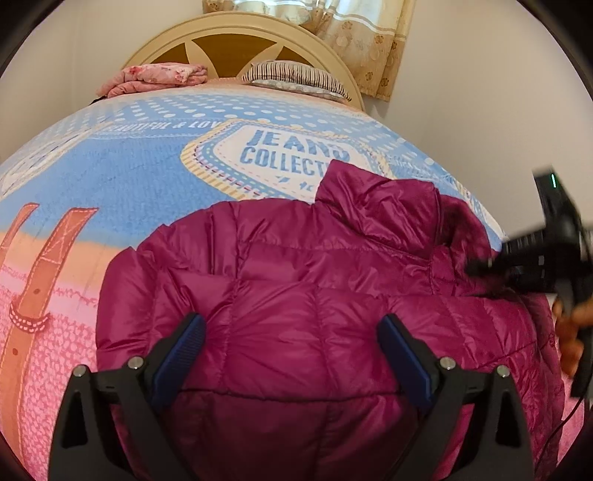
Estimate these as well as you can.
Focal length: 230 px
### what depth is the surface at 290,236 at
15.3 centimetres

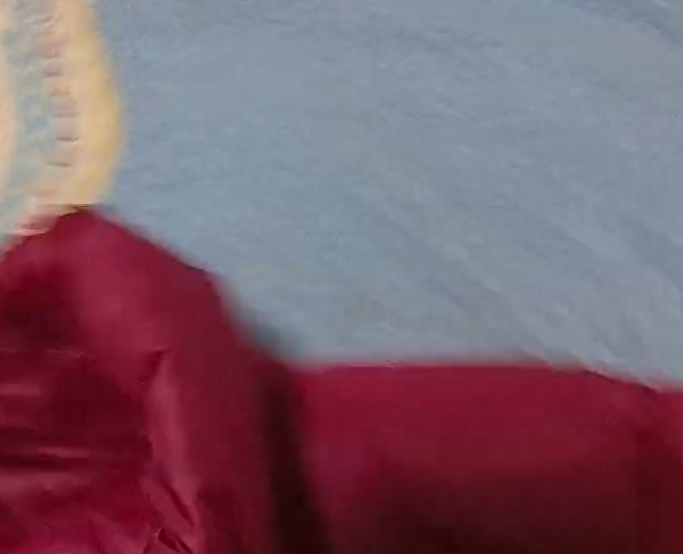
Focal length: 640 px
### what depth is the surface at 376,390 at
14.1 centimetres

